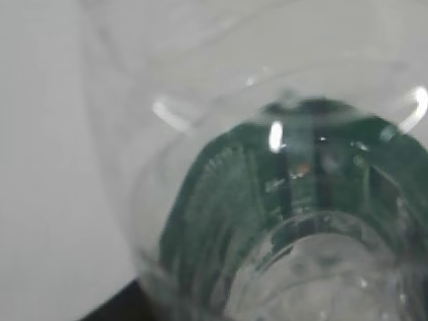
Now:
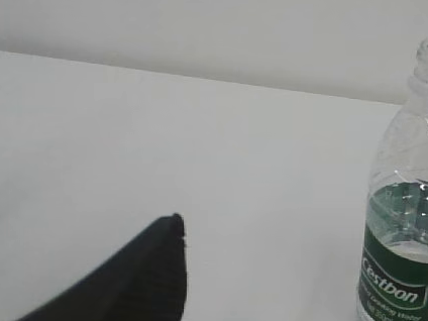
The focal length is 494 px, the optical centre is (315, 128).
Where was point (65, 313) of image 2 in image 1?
on the gripper
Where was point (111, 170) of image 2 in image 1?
out of view
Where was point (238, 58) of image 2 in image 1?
out of view
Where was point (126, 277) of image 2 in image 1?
on the gripper
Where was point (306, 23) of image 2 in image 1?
out of view
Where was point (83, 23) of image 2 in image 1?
out of view
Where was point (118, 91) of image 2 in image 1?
out of view
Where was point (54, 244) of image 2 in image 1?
out of view
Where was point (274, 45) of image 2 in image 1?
out of view
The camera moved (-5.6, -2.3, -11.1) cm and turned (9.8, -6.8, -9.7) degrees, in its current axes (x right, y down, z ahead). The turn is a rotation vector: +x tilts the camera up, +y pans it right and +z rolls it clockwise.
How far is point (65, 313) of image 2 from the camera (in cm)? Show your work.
Same point in image 1: it moves with the camera, so can't triangulate
Estimated depth ≈ 7.7 cm
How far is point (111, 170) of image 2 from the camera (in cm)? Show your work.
Same point in image 1: out of view, so can't triangulate
Estimated depth ≈ 41.6 cm
